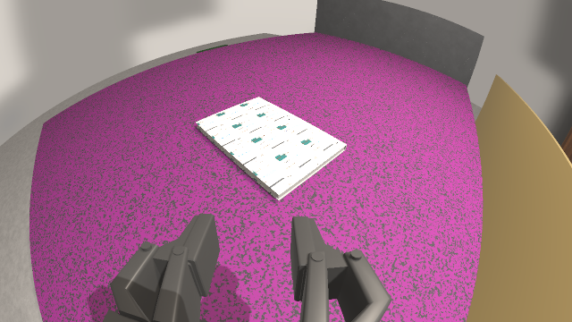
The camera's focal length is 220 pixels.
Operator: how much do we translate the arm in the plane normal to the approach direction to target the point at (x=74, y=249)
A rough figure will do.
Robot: left: 24 centimetres / down: 9 centimetres
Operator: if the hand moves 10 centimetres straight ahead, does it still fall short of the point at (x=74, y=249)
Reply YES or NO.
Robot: NO
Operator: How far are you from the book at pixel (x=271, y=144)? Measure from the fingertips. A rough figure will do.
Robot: ~22 centimetres
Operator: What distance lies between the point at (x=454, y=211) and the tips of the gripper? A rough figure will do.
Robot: ~30 centimetres
